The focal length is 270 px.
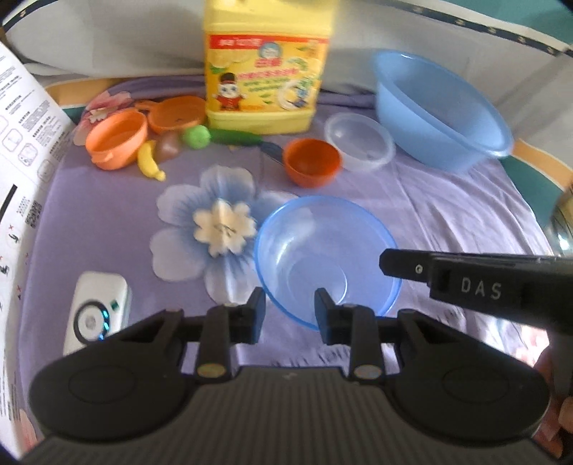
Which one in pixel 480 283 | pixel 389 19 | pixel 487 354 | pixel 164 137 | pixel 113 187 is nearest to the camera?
pixel 487 354

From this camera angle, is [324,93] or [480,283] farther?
[324,93]

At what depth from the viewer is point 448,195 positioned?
33.9cm

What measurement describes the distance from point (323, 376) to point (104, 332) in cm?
20.8

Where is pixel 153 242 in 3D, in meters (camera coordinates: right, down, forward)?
(-0.138, 0.012, 0.246)

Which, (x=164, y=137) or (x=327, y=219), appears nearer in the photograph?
(x=327, y=219)

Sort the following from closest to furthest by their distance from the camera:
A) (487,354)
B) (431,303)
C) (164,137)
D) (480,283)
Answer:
(487,354) < (480,283) < (431,303) < (164,137)

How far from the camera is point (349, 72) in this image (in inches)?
15.89

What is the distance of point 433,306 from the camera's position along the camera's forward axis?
242 mm

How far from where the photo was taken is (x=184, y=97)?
36.0 centimetres

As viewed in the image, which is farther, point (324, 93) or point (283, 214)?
point (324, 93)

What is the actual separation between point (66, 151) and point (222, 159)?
0.872 ft

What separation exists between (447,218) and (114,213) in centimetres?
41.7

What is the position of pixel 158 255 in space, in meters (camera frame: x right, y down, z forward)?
(-0.128, 0.025, 0.239)

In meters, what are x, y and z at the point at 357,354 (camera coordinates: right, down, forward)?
(0.020, 0.036, 0.069)

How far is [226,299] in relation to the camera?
0.739 feet

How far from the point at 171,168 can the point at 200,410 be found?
0.308 metres

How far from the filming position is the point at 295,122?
0.347 metres

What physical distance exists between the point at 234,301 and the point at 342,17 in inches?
18.28

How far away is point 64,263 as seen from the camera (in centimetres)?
21.3

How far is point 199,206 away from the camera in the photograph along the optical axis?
0.905 feet

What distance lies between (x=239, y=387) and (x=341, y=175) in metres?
0.304

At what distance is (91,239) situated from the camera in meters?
0.235
